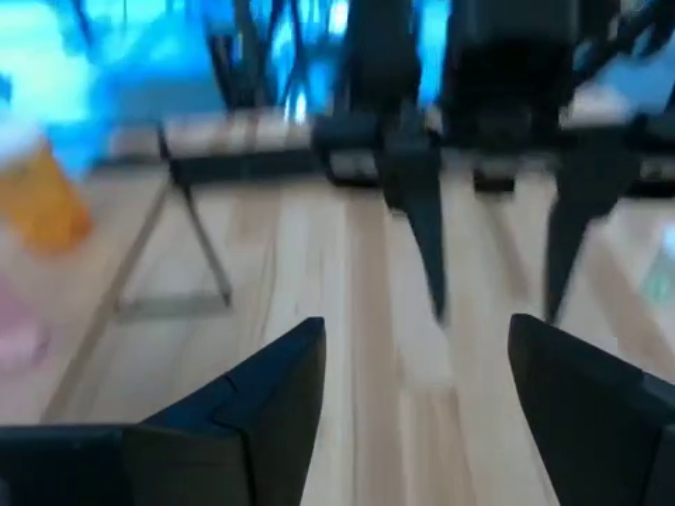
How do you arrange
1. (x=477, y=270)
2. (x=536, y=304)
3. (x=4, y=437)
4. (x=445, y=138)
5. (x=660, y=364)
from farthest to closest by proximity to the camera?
(x=477, y=270), (x=536, y=304), (x=660, y=364), (x=445, y=138), (x=4, y=437)

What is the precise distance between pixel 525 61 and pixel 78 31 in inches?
170.65

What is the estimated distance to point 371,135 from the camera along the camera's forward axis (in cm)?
21.4

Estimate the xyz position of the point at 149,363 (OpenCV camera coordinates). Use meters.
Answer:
(-0.157, 0.093, 0.395)

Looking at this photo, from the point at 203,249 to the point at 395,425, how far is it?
0.28 meters

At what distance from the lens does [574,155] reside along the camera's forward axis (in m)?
0.19

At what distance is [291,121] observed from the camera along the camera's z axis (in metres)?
0.69

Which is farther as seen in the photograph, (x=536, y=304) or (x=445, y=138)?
(x=536, y=304)

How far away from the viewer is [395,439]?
31.9 cm

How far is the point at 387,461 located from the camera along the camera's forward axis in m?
0.31

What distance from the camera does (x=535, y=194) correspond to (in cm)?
50.5

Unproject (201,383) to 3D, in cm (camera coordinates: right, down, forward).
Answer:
(-10.8, 10.5, 37.4)

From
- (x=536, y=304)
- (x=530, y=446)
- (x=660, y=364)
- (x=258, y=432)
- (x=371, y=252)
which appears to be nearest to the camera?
(x=258, y=432)

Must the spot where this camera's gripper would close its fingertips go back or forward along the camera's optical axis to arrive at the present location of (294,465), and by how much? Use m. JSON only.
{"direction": "back", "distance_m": 0.027}

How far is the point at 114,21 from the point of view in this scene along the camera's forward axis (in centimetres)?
372.4

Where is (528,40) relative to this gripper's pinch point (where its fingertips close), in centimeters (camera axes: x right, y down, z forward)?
(5.1, -9.8, 5.3)

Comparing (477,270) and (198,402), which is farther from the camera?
(477,270)

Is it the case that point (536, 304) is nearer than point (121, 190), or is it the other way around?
point (121, 190)

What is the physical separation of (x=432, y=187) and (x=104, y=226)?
0.21 m

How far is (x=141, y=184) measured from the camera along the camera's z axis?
325mm

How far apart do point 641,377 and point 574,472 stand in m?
0.02

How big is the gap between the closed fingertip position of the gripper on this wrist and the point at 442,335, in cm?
28.4

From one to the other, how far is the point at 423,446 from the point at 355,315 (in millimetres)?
130

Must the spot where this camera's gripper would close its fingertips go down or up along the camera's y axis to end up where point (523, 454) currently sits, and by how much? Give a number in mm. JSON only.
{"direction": "down", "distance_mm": 118}

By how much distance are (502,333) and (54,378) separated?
0.31 m

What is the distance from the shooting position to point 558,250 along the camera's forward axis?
18.8 cm

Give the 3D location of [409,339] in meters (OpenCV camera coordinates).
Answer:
(0.061, 0.073, 0.379)
